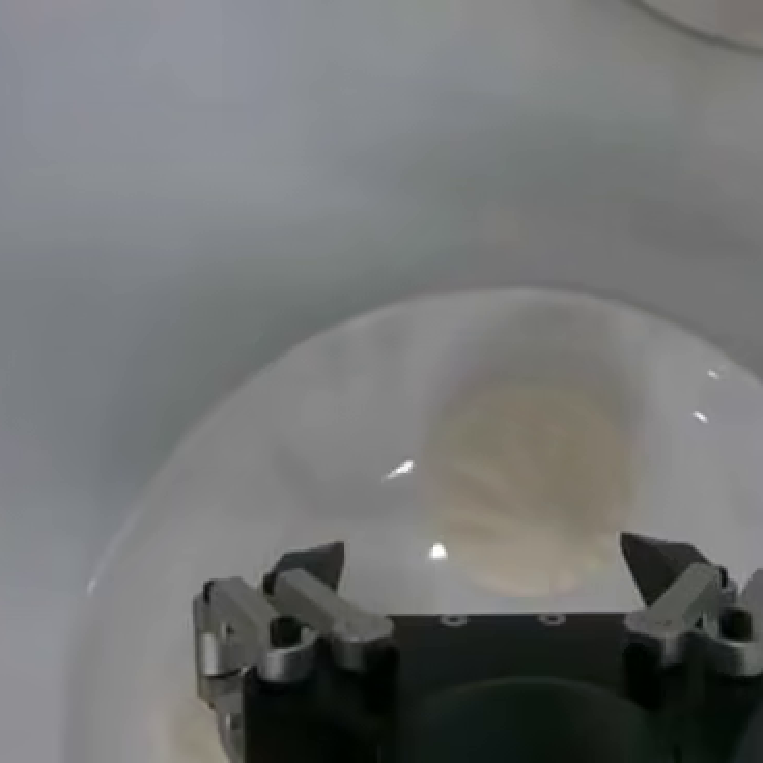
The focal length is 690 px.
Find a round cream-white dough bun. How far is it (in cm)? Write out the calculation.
Pixel: (533, 486)
Opposite edges: (493, 385), (567, 590)
Span in the image = sqrt((567 - 493)^2 + (590 - 385)^2) = 218 px
True span ≈ 8.8 cm
Depth = focal length * true span / span in the image = 690 * 8.8 / 218 = 27.9 cm
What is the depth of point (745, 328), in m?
0.291
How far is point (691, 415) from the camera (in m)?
0.273
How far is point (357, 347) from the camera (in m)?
0.249
